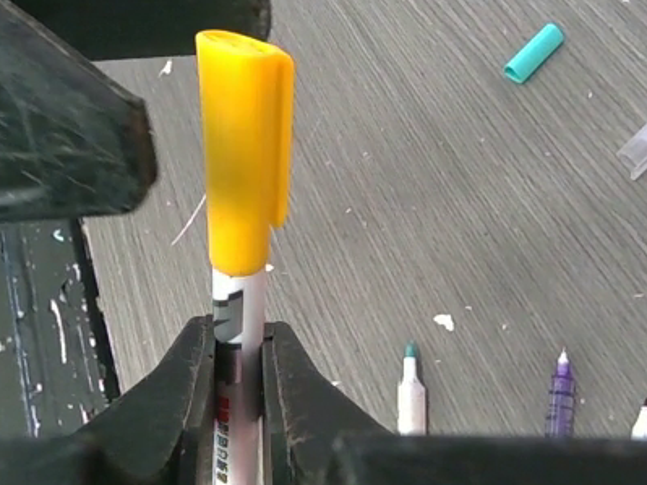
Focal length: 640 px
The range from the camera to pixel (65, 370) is 397 mm.
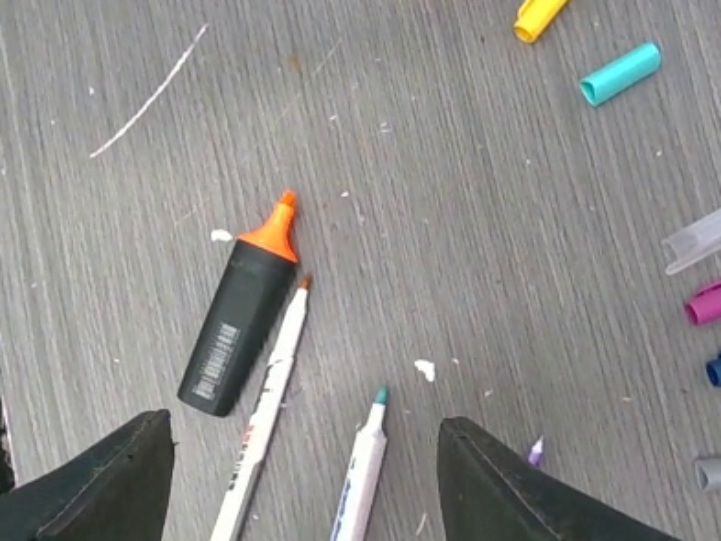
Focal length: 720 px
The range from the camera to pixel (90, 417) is 310 mm.
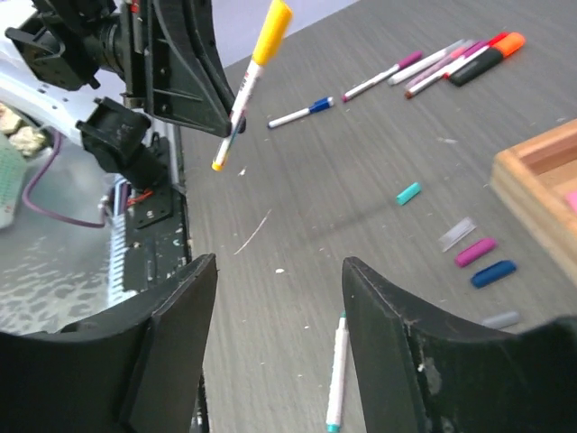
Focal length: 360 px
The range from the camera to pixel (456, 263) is 366 mm.
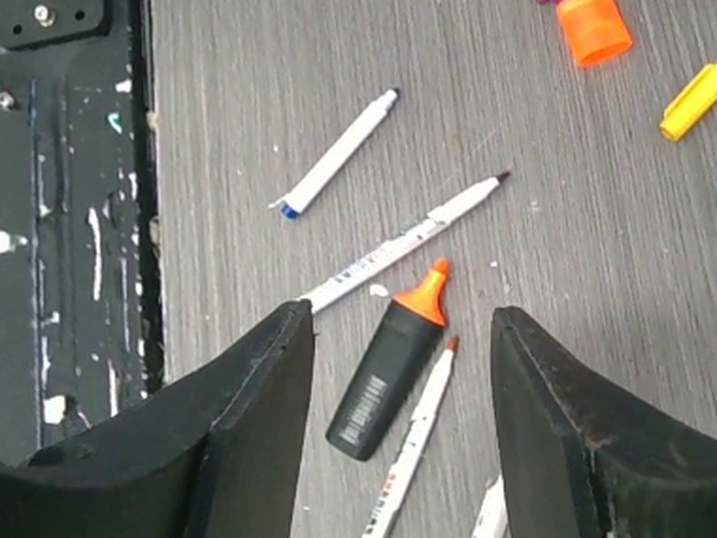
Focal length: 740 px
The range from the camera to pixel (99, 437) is 84 mm.
